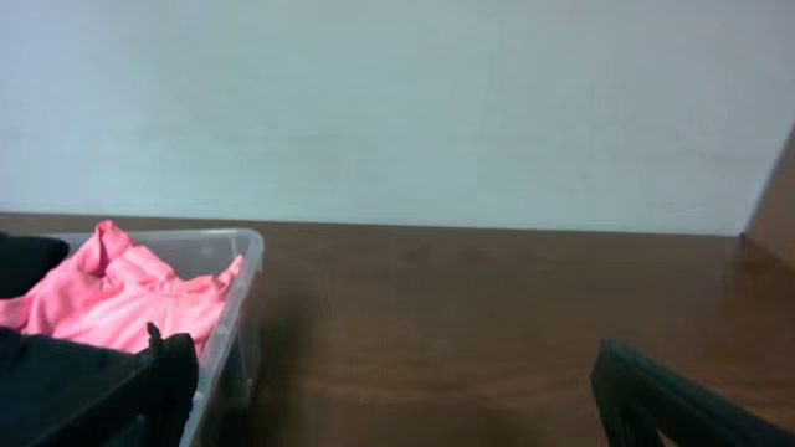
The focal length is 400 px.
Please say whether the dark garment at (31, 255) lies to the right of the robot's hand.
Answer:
no
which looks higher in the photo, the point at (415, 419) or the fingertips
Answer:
the fingertips
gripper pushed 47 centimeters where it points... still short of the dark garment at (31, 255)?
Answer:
no
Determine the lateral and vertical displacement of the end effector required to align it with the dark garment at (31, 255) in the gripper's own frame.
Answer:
28.6 centimeters left, then 8.3 centimeters down
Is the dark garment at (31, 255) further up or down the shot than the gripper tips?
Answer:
up
